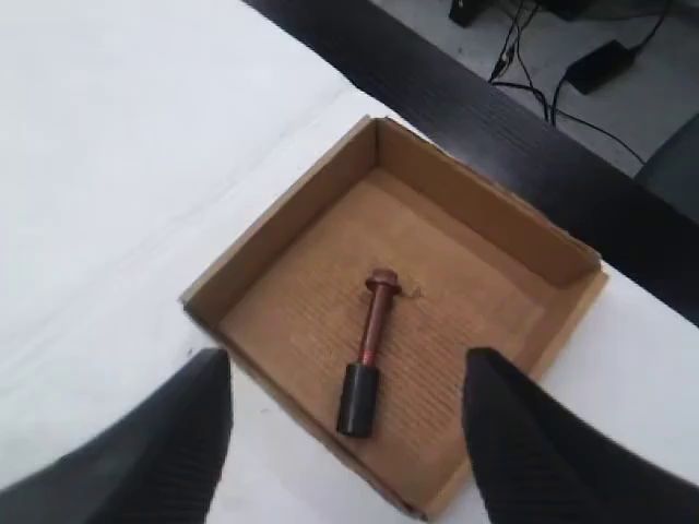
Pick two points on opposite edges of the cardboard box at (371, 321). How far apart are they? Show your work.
Physical size ≈ 15.9 cm
Opposite edges: (300, 421), (478, 175)
Apparent size = √((478 − 300)² + (421 − 175)²) = 304 px
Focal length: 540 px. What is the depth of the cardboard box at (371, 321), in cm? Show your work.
Depth = focal length × physical size ÷ apparent size = 540 × 15.9 ÷ 304 = 28.2 cm
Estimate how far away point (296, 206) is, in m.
0.30
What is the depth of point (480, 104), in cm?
36.4
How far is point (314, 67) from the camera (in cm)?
37.1
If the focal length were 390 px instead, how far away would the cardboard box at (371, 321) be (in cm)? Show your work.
Depth = focal length × physical size ÷ apparent size = 390 × 15.9 ÷ 304 = 20.4 cm
